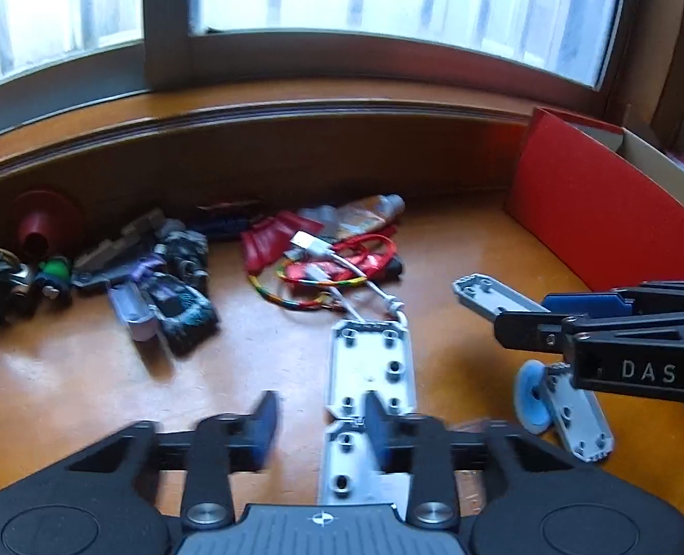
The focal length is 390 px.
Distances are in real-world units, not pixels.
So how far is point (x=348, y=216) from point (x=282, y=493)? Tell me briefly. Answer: Roughly 21.9 centimeters.
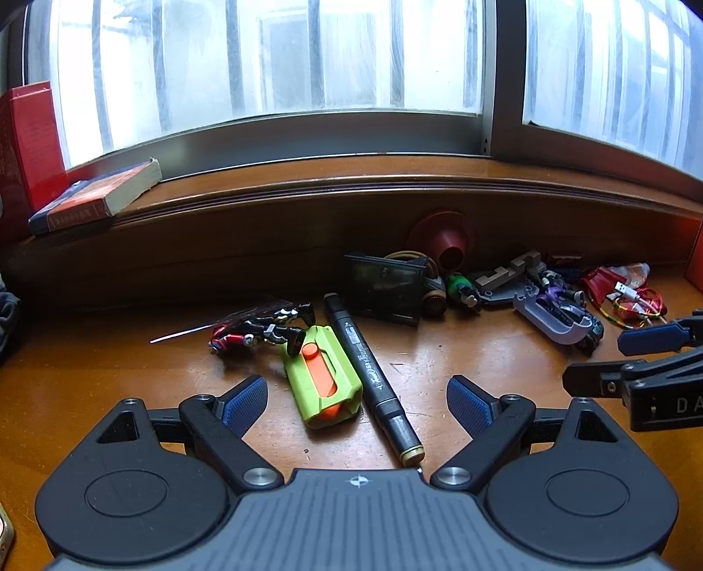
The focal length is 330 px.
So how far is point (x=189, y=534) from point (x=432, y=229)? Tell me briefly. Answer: Roughly 26.2 centimeters.
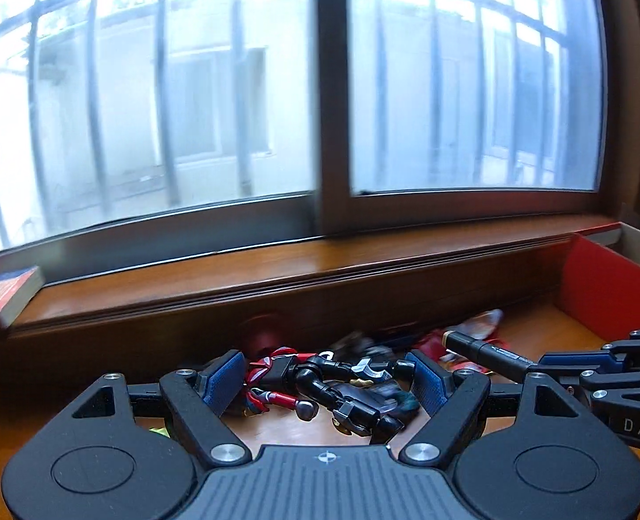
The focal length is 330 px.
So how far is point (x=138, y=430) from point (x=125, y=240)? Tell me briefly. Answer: Roughly 39.3 centimeters.
